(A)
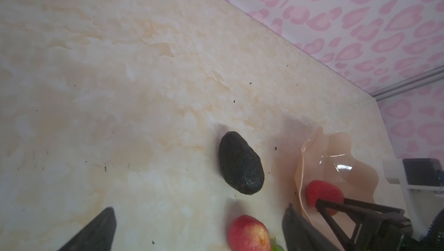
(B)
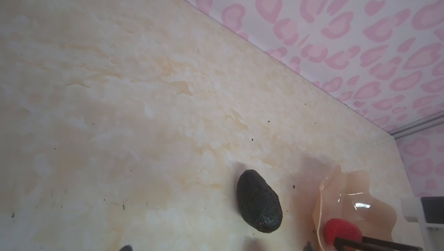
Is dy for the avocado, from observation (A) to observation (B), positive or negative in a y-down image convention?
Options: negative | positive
positive

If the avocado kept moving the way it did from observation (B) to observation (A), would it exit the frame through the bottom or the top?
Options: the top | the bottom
the top

